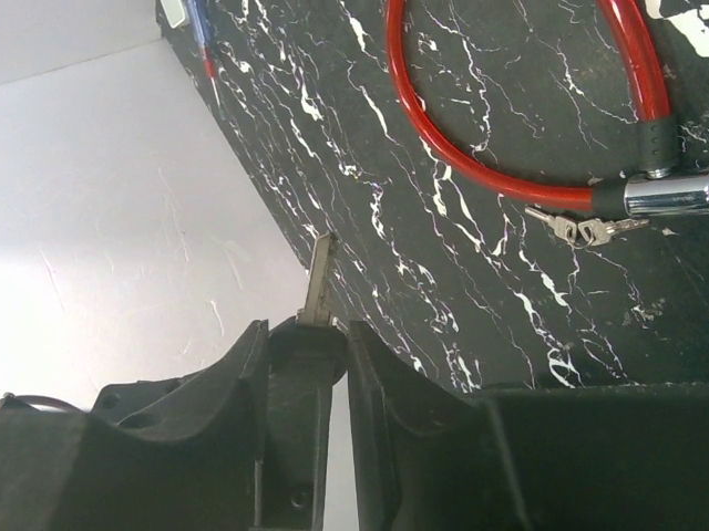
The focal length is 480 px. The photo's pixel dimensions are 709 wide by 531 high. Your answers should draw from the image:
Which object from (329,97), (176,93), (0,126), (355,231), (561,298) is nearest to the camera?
(561,298)

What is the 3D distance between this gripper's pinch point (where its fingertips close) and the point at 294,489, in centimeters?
6.5

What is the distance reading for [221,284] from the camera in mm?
748

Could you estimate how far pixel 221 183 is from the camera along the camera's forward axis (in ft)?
2.592

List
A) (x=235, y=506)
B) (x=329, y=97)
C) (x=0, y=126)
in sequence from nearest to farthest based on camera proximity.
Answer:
1. (x=235, y=506)
2. (x=329, y=97)
3. (x=0, y=126)

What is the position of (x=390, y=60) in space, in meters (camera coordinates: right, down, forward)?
(0.027, -0.161, 0.380)

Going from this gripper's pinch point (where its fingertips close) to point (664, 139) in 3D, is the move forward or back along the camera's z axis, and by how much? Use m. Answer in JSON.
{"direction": "forward", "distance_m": 0.102}

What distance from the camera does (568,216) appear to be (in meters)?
0.328

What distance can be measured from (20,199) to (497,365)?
685mm

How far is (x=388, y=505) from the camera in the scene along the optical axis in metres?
0.068

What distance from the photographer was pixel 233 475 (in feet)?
0.235

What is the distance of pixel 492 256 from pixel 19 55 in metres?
0.727

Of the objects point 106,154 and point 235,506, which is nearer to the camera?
point 235,506

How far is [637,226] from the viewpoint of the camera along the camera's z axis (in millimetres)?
295

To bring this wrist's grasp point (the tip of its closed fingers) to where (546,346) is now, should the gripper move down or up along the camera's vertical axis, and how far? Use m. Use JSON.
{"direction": "down", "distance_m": 0.046}

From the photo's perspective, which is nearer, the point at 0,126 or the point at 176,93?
the point at 0,126

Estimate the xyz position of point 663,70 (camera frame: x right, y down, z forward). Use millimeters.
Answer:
(153, -97, 249)

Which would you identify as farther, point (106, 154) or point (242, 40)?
point (106, 154)

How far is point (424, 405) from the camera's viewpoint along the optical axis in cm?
8.2

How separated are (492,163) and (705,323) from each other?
0.164 meters

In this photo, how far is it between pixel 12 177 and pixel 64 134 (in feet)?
0.334

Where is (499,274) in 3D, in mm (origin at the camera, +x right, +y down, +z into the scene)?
(119, 8, 408)

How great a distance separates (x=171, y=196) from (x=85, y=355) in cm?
27.4

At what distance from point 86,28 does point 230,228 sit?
0.371 m

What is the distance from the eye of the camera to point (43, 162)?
0.691 meters

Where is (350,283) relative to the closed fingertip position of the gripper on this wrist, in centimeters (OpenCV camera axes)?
(0.7, 0.4, 48.8)

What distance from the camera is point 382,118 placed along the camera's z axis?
1.423 feet
